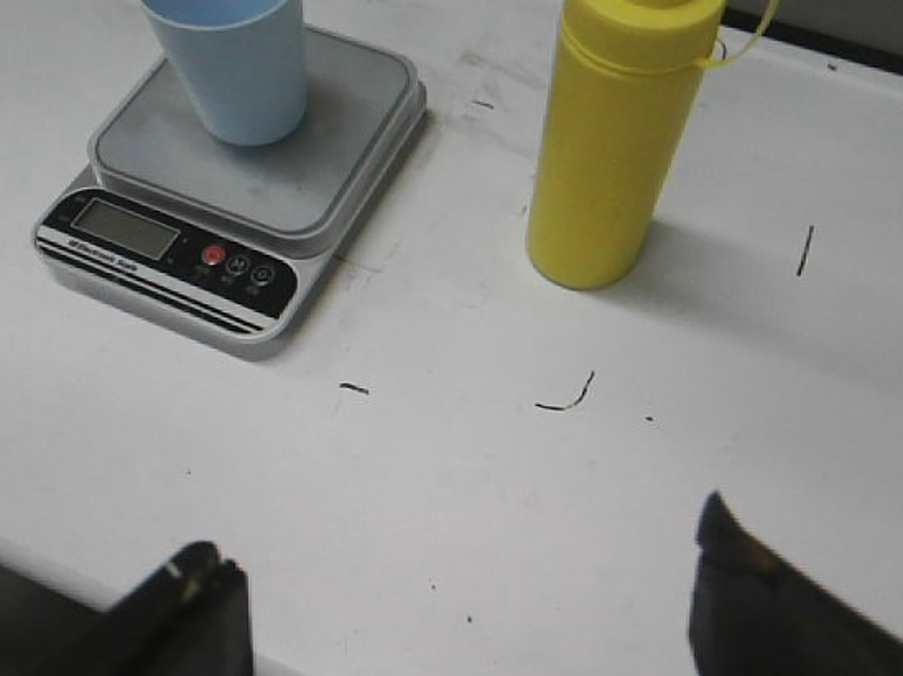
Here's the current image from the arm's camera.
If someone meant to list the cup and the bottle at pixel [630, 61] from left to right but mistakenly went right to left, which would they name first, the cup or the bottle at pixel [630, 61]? the bottle
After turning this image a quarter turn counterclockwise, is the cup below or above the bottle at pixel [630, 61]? below
